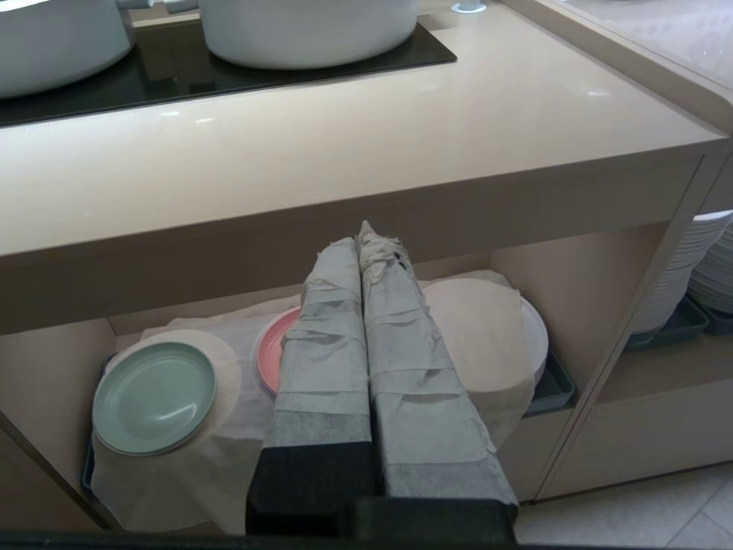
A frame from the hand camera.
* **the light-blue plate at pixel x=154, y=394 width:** 19.2 centimeters
